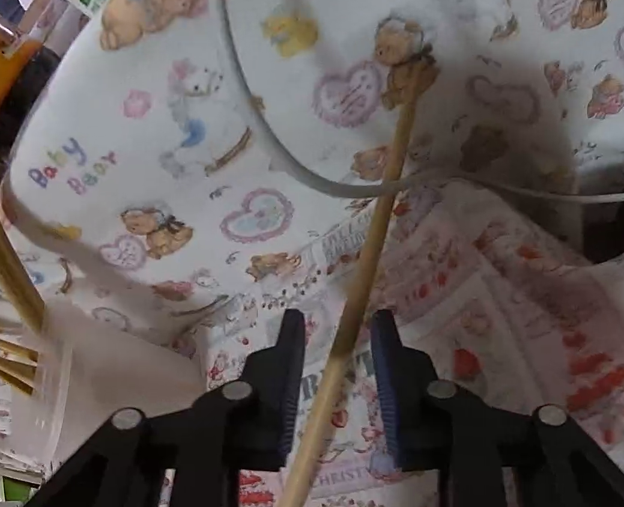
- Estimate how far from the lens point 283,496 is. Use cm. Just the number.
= 13.7
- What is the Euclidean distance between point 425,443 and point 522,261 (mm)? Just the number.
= 78
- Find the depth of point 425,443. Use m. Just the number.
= 0.069
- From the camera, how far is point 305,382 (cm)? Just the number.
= 16.6
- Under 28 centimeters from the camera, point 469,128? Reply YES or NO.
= YES
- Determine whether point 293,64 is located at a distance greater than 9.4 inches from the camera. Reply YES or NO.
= NO
